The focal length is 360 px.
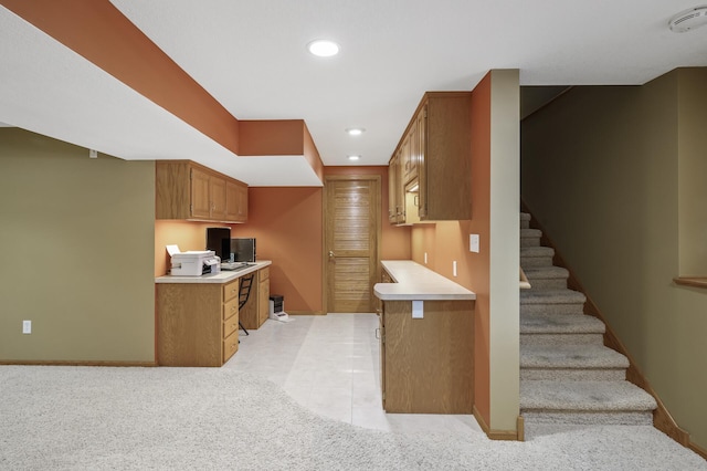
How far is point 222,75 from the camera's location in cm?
236

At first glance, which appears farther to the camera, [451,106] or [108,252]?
[108,252]

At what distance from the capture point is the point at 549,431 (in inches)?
93.2

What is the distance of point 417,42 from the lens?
6.41 ft

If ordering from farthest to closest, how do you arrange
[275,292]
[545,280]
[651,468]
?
[275,292] → [545,280] → [651,468]

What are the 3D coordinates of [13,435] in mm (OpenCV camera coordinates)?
(-2270, 1332, 2379)

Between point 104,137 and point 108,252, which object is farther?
point 108,252

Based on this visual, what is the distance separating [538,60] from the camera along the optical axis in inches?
85.6

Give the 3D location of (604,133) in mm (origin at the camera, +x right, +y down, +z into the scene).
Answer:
(2123, -863, 3008)

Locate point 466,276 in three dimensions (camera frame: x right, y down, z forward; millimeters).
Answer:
(901, 330, 2834)

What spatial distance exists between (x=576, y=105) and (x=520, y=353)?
2418 millimetres

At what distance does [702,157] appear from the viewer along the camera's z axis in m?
2.29

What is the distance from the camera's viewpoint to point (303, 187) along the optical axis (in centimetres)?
575

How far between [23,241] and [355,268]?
4.08 m

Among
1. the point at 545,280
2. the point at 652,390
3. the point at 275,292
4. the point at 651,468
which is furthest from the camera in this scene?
the point at 275,292

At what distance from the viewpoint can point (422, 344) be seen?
8.73 feet

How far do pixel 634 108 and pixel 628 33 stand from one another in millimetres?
1031

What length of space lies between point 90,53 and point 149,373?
2961 mm

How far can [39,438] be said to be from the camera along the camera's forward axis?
2344 millimetres

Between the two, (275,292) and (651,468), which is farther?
(275,292)

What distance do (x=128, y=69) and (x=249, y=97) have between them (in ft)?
3.47

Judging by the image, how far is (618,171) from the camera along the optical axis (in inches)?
111

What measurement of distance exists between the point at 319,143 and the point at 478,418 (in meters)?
3.23
